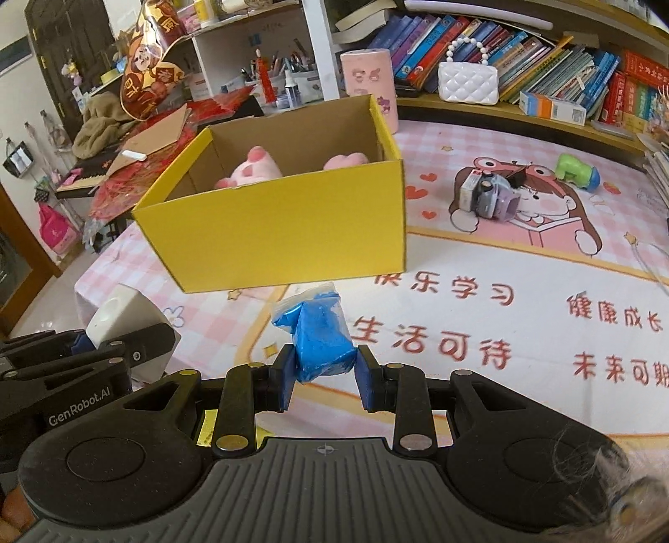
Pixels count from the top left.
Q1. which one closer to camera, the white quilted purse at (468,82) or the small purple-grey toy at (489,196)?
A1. The small purple-grey toy.

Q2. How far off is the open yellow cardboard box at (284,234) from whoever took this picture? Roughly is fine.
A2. 26 cm.

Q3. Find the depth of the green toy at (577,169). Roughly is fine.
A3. 32 cm.

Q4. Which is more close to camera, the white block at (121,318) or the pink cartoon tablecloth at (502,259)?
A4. The white block.

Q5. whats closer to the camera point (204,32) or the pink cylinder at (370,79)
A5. The pink cylinder at (370,79).

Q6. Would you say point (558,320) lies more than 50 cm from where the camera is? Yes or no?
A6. No.

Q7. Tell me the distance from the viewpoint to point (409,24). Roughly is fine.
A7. 48 cm.

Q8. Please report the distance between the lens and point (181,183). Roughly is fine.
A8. 32 cm.

